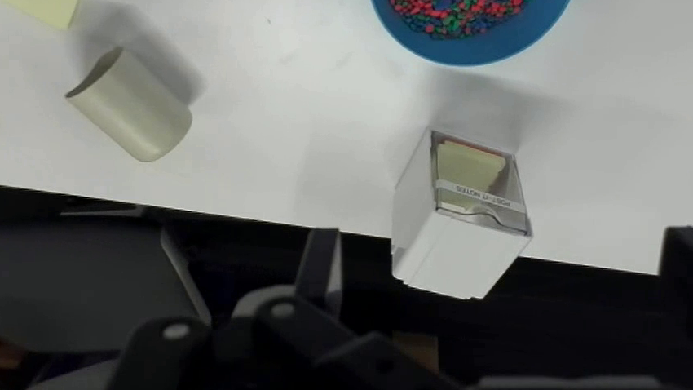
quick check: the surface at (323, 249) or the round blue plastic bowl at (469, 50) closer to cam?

The surface at (323, 249)

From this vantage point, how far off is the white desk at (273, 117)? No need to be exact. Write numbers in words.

Sixty-nine centimetres

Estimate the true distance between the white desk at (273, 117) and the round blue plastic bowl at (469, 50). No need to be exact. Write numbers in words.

Twenty-four centimetres

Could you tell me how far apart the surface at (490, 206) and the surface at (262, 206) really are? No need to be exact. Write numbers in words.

Thirty-two centimetres

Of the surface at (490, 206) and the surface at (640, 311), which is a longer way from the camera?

The surface at (640, 311)

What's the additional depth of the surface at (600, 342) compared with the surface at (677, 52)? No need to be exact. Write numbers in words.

One hundred fifty-three centimetres

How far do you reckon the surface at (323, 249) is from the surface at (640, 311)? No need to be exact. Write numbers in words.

Two hundred thirteen centimetres

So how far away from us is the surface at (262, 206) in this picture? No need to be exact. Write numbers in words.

Eighty centimetres

